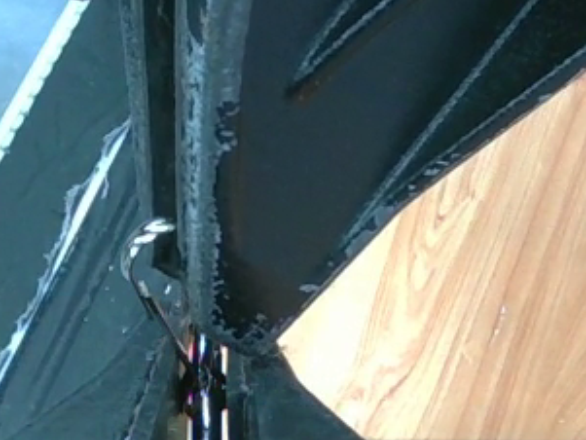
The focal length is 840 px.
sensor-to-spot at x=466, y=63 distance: 0.103 m
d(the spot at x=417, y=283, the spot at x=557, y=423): 0.079 m
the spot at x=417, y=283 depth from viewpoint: 0.363 m
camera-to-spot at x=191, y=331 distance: 0.112 m
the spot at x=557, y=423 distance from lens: 0.334 m
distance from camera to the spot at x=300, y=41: 0.090 m
